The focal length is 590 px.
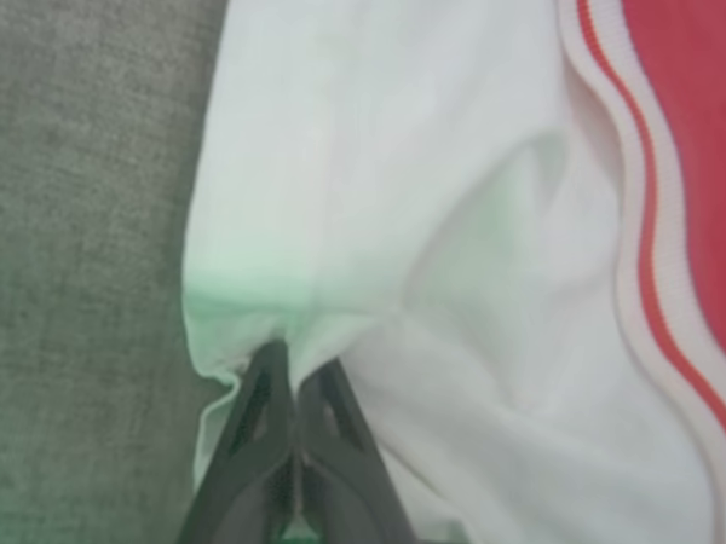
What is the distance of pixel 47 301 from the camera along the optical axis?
71mm

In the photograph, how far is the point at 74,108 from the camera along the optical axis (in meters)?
0.077

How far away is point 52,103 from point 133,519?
56mm

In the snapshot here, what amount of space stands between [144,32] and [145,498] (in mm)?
65

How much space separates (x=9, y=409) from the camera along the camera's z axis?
67 millimetres

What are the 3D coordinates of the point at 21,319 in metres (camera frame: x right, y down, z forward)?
(-0.042, 0.006, 0.069)

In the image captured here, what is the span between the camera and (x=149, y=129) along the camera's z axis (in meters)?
0.081

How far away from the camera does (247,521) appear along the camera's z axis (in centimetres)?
6.6

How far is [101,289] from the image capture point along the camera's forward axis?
0.243 ft

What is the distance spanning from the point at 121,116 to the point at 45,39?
14 mm

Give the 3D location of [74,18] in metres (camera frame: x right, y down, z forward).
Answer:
(-0.040, -0.035, 0.080)

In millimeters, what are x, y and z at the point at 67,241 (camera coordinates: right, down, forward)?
(-38, -4, 73)

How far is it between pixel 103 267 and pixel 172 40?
3.5 centimetres

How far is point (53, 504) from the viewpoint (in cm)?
6.7

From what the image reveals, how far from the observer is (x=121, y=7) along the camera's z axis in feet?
0.272

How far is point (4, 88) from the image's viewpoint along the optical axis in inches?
2.91
